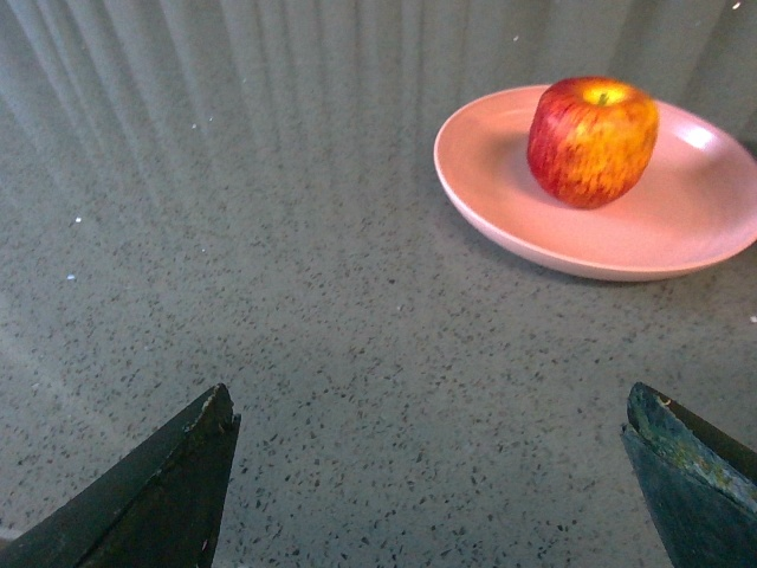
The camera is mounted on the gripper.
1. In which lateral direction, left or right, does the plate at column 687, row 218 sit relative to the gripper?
Right
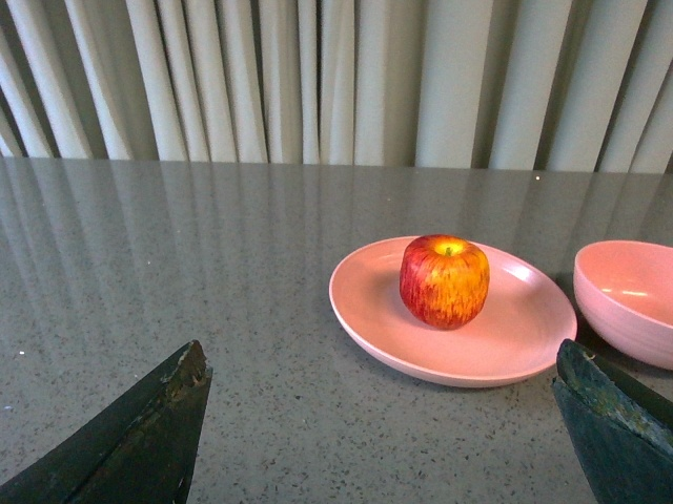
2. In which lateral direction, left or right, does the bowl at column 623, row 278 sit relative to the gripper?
Right
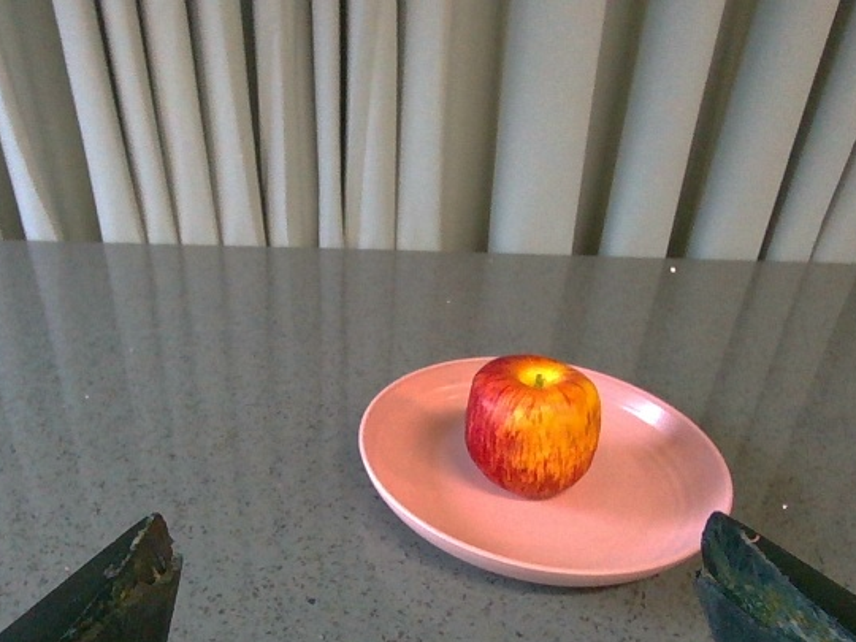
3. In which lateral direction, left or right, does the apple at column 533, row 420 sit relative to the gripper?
Right
